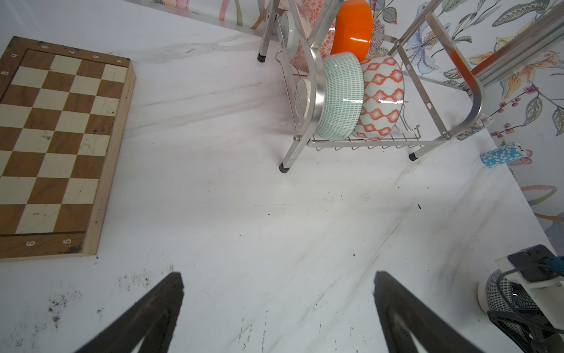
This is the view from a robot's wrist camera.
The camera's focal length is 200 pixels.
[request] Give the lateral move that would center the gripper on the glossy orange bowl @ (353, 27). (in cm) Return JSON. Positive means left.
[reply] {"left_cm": -11.1}
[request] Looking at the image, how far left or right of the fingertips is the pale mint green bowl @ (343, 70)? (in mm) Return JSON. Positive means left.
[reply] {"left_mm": -75}
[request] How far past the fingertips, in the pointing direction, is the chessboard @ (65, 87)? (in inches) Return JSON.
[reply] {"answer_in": 7.5}
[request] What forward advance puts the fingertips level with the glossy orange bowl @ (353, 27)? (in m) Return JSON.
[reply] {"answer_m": 0.290}
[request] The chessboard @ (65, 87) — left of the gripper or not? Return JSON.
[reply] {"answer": true}
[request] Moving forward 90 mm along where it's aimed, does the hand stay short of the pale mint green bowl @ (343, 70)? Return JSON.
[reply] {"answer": true}
